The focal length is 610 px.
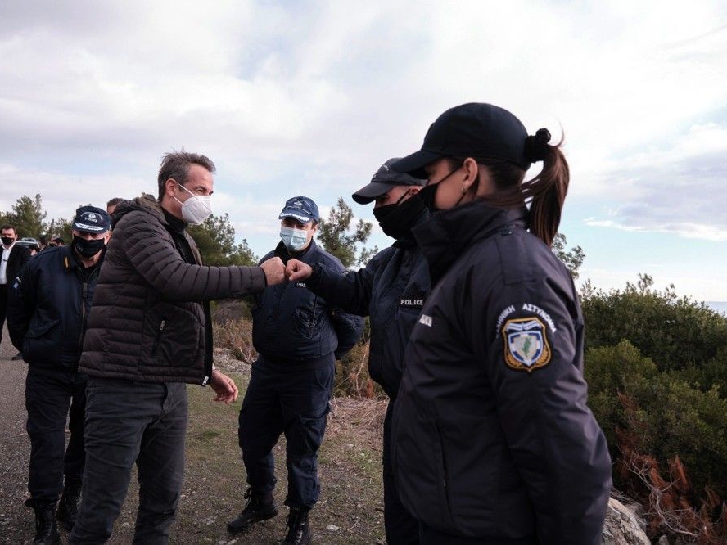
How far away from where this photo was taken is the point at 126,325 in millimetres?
2852

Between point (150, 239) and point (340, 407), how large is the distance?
5.22m

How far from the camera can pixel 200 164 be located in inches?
128

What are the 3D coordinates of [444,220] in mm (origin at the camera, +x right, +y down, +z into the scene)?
(252, -163, 1920)

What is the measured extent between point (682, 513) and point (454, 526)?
3.57 meters

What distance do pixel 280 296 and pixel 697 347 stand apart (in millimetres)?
4761

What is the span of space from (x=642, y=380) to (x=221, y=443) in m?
4.03

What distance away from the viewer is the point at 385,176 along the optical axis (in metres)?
3.18

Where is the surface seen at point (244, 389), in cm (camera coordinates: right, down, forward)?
(-168, 165, 860)

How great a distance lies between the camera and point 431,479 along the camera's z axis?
1.79 m

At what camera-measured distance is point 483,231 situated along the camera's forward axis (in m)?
1.85

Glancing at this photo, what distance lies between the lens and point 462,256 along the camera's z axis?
188 cm

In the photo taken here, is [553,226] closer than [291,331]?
Yes

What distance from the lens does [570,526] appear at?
158 centimetres

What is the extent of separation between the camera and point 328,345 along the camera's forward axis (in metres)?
4.36

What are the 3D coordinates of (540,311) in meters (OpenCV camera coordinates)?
(0.47, 0.10, 1.61)

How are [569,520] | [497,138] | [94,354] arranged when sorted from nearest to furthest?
[569,520] → [497,138] → [94,354]

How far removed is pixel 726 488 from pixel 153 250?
4.57 metres

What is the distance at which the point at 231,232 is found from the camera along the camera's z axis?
17014 millimetres

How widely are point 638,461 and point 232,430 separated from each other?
13.2 ft

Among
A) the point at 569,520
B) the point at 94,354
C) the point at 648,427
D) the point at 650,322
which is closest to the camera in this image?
the point at 569,520

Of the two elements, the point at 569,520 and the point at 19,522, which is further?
the point at 19,522

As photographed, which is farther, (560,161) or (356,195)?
(356,195)
